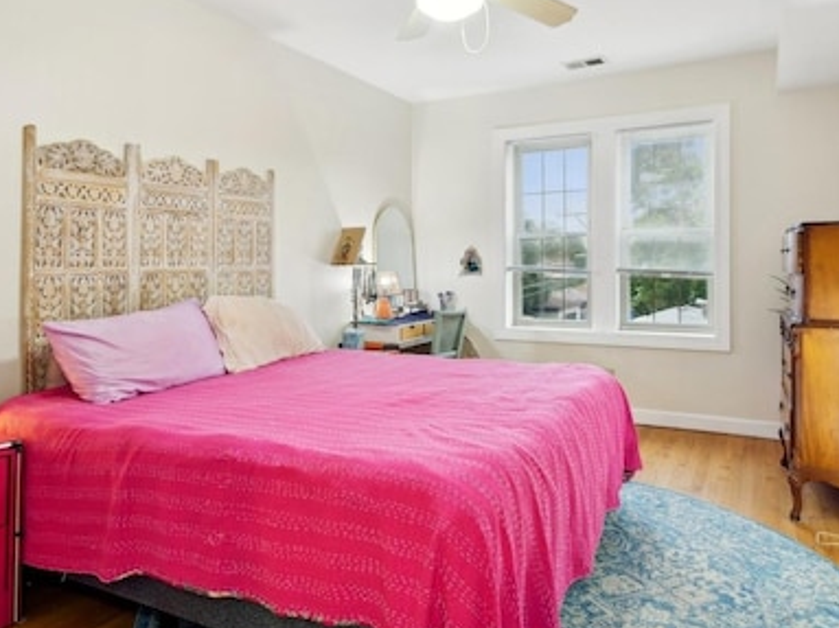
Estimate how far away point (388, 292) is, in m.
5.039
